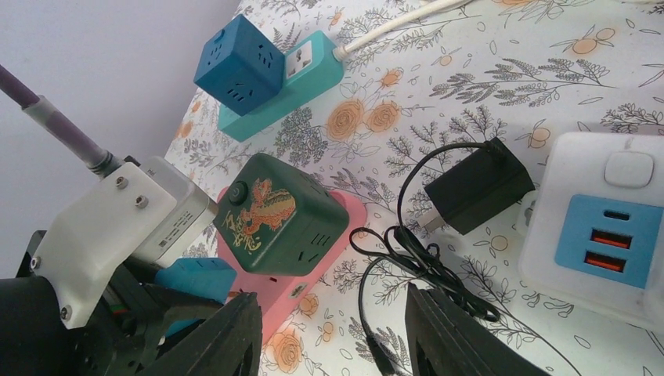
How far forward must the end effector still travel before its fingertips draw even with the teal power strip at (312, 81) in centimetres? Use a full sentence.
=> The fingertips would draw even with the teal power strip at (312, 81) after a forward move of 27.0cm.
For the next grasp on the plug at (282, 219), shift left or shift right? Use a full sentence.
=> Horizontally, the plug at (282, 219) is offset from the gripper to the left.
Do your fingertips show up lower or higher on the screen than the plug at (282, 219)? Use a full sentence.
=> In the photo, the fingertips appear lower than the plug at (282, 219).
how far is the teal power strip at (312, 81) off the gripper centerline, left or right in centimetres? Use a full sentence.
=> To be in line with the teal power strip at (312, 81), the fingertips should slide 3.0cm to the left.
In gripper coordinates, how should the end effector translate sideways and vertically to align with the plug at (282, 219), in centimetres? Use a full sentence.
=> In the gripper frame, pointing the fingers straight at the plug at (282, 219) calls for a shift of 3.2cm to the left and 2.1cm down.
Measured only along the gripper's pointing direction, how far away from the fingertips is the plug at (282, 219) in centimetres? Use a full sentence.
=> Depth-wise, along the approach, the plug at (282, 219) lies in front of the fingers by 8.6cm.
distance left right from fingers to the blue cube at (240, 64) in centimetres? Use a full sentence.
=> With respect to the gripper tips, the lateral displacement of the blue cube at (240, 64) is 9.1cm to the left.
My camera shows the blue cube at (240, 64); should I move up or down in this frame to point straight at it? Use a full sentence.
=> In this camera frame, the fingers aim at the blue cube at (240, 64) once they move up.
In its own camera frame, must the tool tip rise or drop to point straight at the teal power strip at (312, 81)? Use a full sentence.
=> In the wrist camera frame, the gripper points at the teal power strip at (312, 81) by going up.
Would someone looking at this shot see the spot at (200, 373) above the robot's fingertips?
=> No.
